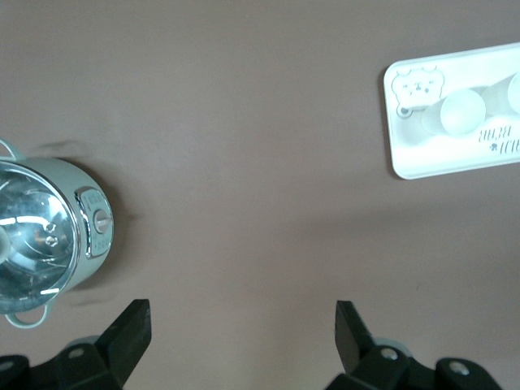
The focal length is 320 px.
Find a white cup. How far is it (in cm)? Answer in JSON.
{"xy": [456, 115], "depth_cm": 52.4}
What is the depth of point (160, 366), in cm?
65.3
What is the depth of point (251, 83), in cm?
59.3
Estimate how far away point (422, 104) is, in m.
0.601
